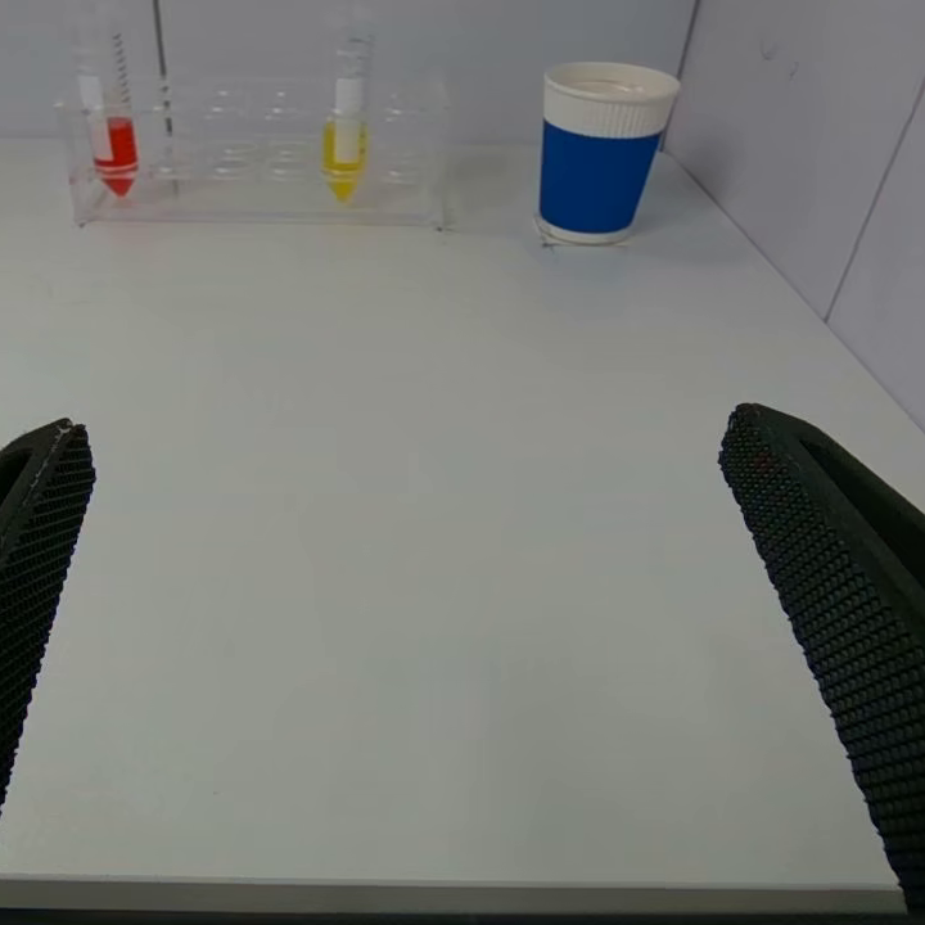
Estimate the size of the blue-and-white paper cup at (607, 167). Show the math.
True span: about 10.9 cm
Opposite edges: (603, 243), (613, 63)
Span in pixels = sqrt((613 - 603)^2 + (243 - 63)^2) = 180 px
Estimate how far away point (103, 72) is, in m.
0.49
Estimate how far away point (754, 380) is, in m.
0.40
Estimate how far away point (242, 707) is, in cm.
25.0
